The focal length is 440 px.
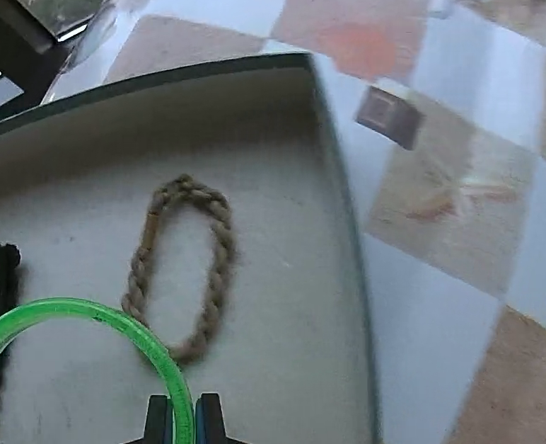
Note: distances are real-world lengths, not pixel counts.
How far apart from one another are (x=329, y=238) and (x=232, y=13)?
0.373 feet

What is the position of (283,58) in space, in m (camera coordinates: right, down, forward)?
(0.006, -0.055, 0.140)

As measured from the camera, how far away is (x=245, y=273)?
15.4 cm

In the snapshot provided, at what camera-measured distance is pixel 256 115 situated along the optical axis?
159 mm

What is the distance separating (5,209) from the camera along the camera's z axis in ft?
0.554

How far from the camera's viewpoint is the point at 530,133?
0.546 feet

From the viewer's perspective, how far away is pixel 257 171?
163mm

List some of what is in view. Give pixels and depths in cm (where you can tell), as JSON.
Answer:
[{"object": "pale shallow tray", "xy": [353, 270], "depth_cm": 12.5}, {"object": "translucent green plastic bangle", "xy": [64, 313]}]

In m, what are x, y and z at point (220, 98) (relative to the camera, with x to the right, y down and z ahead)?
(-0.017, -0.044, 0.151)

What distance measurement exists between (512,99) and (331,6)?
0.297 feet

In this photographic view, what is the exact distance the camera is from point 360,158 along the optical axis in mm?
167

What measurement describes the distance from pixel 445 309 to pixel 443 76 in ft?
0.321

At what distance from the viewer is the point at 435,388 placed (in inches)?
5.69

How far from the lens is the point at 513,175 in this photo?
16.2 centimetres

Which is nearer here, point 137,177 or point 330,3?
point 137,177

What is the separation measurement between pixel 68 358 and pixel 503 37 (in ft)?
0.804

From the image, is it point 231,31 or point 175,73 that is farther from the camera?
point 231,31

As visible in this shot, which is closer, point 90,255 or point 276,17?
point 90,255
